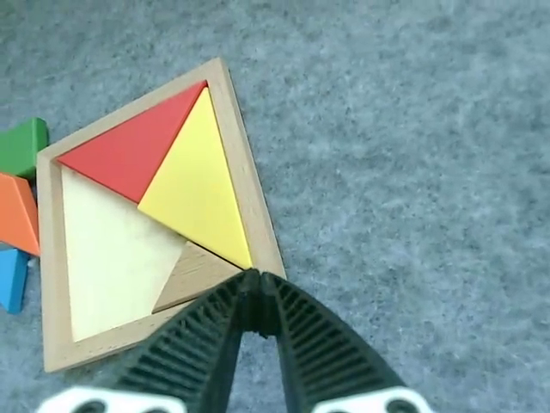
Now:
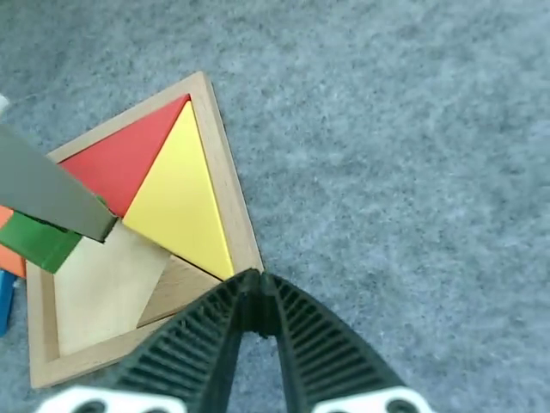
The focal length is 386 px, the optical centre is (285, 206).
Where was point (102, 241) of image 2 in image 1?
moved
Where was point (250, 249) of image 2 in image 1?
[268, 238]
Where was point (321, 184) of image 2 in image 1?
[344, 176]
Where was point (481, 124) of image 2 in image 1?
[512, 121]
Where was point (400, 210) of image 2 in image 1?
[423, 206]
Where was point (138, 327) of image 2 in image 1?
[154, 313]
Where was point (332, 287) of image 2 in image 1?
[350, 281]
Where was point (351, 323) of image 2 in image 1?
[369, 319]
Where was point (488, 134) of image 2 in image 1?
[519, 132]
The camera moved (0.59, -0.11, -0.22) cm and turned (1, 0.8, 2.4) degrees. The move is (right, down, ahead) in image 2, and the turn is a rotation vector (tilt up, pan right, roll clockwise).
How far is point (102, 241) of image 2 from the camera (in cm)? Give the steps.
Match in image 1: it moved, so can't triangulate
Estimated depth ≈ 16.0 cm
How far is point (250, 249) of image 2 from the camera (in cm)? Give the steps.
Match in image 1: (268, 238)
Lens distortion: small
With the camera's turn undone = (268, 238) rotated by (-1, -0.8, -2.4) degrees = (264, 246)
Shift in x = 264 - 250 = 14 px
Pixels from centre = 264 - 285 = -21 px
Depth = (focal length × move right - pixels from centre × move ahead) / shift = (386 × 0.59 - (-21) × (-0.22)) / 14 = (227.74 - 4.62) / 14 = 223.12 / 14 = 15.9 cm
